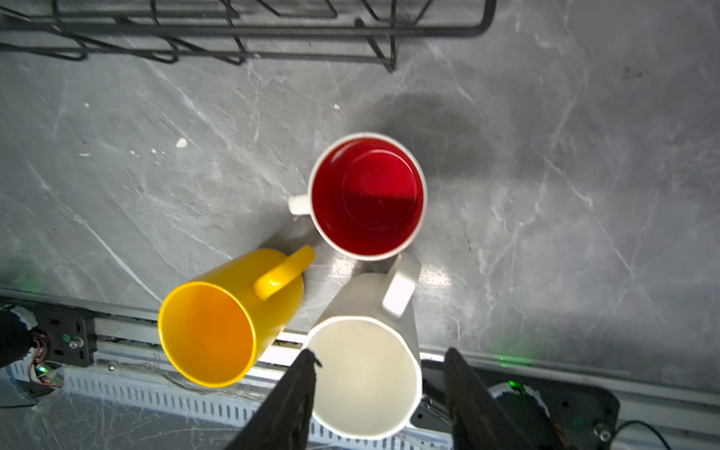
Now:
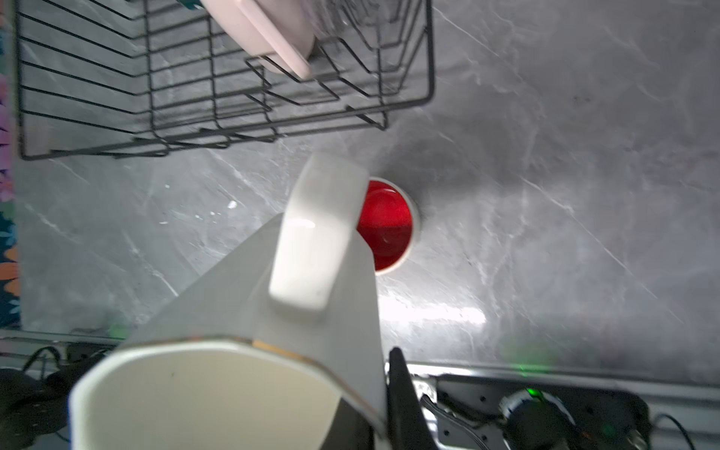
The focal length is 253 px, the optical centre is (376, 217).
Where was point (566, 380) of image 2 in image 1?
[546, 373]
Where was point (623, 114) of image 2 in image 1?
[673, 100]
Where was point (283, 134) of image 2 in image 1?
[253, 53]
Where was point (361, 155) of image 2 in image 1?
[357, 102]
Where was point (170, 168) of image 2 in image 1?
[90, 79]
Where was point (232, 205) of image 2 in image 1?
[181, 143]
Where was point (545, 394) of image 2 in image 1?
[526, 387]
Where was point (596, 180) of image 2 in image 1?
[625, 173]
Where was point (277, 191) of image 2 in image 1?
[243, 133]
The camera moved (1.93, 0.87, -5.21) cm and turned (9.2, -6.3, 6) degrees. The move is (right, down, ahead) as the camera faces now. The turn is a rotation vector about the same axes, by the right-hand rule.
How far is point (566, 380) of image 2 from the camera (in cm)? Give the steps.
Same point in image 1: (546, 373)
Lens distortion: small, but non-square pixels can throw off triangulation
Depth by eye ≈ 26.5 cm
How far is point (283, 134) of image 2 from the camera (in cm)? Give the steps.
Same point in image 1: (253, 53)
Lens distortion: small, but non-square pixels can throw off triangulation
Depth by eye ≈ 33.1 cm
